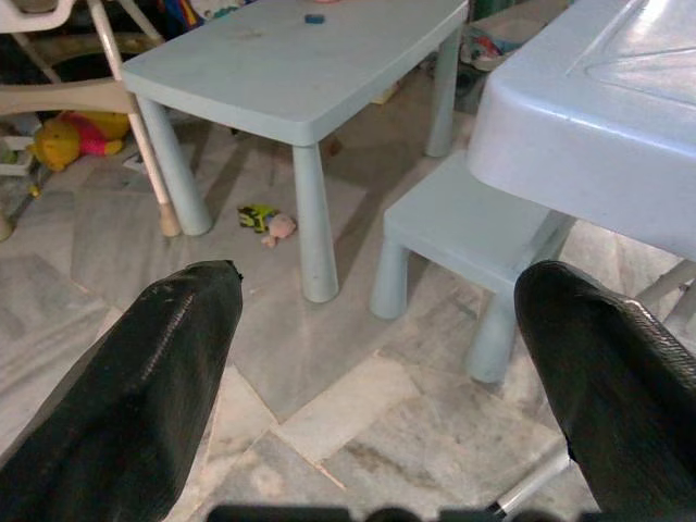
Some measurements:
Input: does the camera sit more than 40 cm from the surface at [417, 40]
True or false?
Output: true
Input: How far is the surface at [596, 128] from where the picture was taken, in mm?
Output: 162 mm
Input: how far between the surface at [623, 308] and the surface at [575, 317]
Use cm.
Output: 0.8 cm
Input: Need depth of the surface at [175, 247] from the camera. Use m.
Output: 1.115 m
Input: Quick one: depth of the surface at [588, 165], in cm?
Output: 16.8 cm
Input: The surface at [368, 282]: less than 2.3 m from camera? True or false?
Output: true
